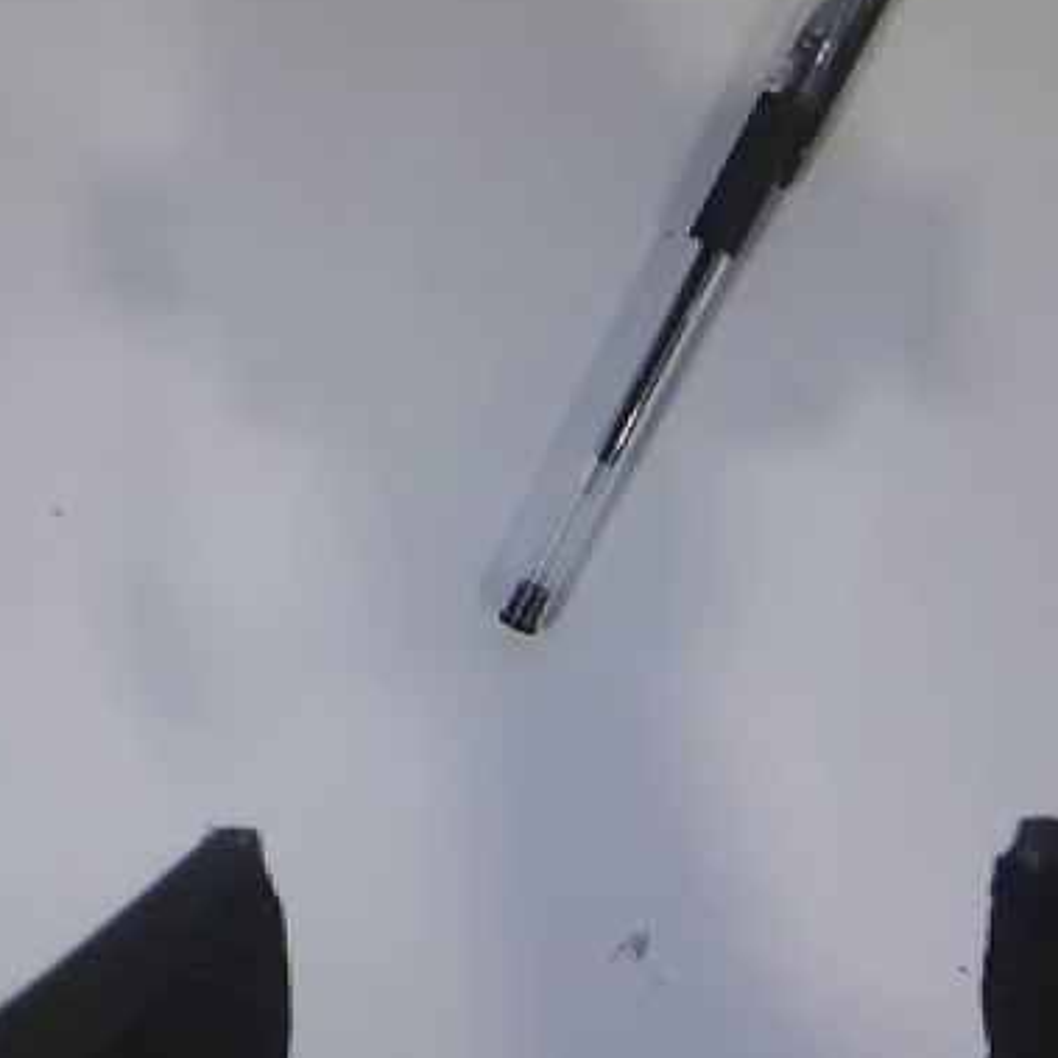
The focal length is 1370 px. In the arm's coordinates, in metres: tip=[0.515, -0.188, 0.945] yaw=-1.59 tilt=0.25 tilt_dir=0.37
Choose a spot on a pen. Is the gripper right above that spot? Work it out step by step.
Pen: at (794, 104)
Where the gripper would land: (688, 554)
Offset right in the image ≈ 0.018 m
Offset up in the image ≈ 0.085 m
Image right, in the arm's axes = (cos(yaw), sin(yaw)) = (cos(-1.59), sin(-1.59)) = (-0.019, -1.000)
Image up, in the arm's axes = (-sin(yaw), cos(yaw)) = (1.000, -0.019)
Move = offset right * image right + offset up * image up = 0.018 * (-0.019, -1.000) + 0.085 * (1.000, -0.019) = (0.085, -0.020) m
Target = tip + move = (0.515, -0.188) + (0.085, -0.020) = (0.600, -0.208) m
Length of the move = sqrt(0.085^2 + (-0.020)^2) = 0.087 m
Lined up (within 0.02 m)? 0.087 >= 0.02, so no
